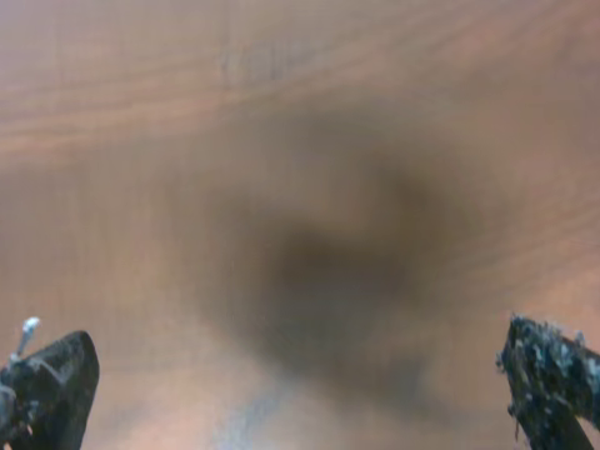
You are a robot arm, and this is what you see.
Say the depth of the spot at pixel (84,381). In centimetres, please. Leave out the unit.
8.9
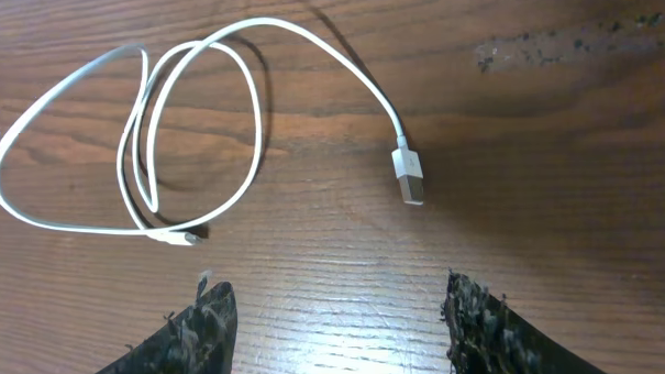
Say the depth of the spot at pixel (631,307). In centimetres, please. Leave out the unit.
14.3
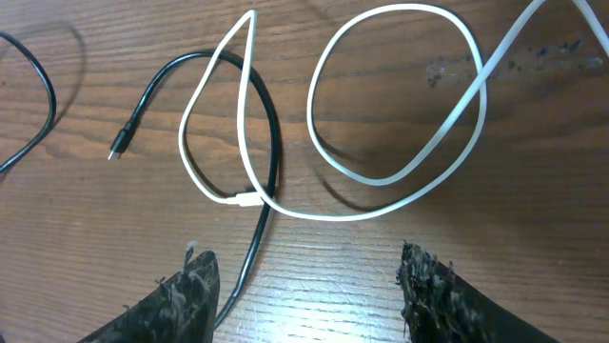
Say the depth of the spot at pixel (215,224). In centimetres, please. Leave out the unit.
20.5
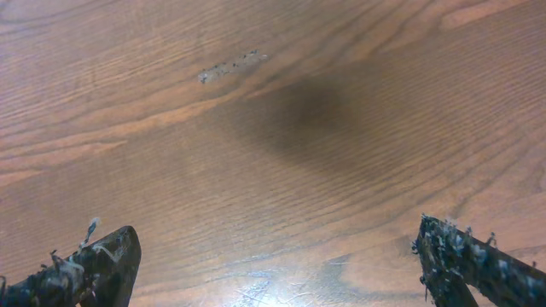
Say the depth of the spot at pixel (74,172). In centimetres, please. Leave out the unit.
30.8
